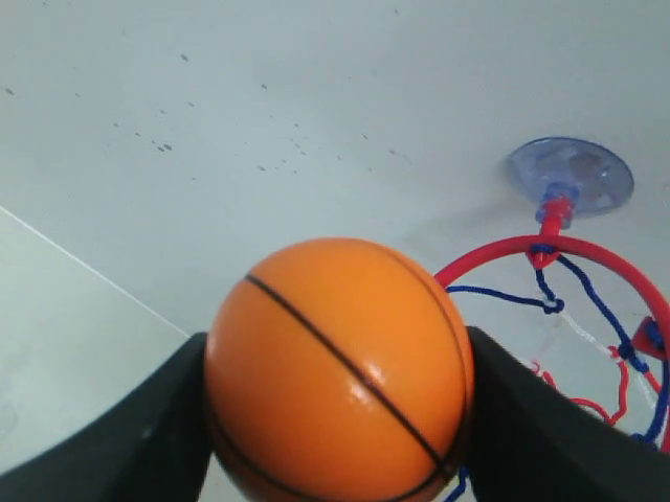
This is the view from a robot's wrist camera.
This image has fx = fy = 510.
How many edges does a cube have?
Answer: Twelve edges
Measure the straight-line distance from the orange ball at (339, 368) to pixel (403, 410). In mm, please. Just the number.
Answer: 13
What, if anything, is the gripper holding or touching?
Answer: The gripper appears to be holding the orange ball between its dark fingers.
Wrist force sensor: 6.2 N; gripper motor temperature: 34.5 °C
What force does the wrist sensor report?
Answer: The wrist sensor reports a force of 6.2 N.
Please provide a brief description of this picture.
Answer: An orange ball with dark lines, resembling a small basketball, appears in front of a pale, speckled surface, beside a red hoop with a red, white and blue net and a clear suction cup.
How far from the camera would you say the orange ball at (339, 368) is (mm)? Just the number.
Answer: 89
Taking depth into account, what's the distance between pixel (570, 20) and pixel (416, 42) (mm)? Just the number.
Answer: 46
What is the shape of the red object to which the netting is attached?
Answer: A ring
